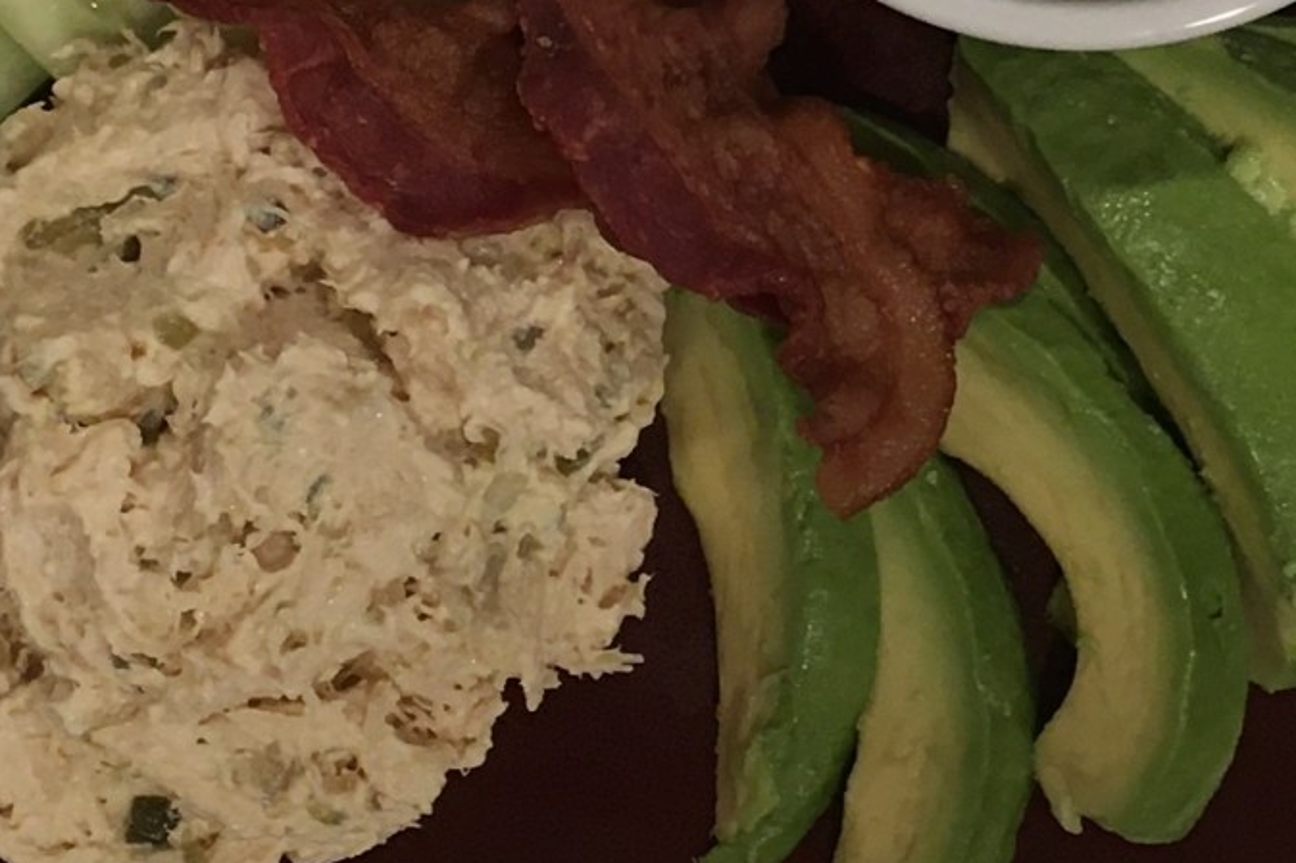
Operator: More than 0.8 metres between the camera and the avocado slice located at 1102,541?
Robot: no
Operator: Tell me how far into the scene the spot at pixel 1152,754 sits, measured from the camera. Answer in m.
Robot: 0.325
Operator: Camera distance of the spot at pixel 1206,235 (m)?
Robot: 0.312
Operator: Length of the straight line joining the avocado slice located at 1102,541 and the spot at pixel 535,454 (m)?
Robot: 0.063
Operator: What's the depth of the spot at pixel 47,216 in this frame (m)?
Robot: 0.336
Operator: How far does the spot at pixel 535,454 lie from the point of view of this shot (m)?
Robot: 0.334
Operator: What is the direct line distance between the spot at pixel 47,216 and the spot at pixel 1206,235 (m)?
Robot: 0.128
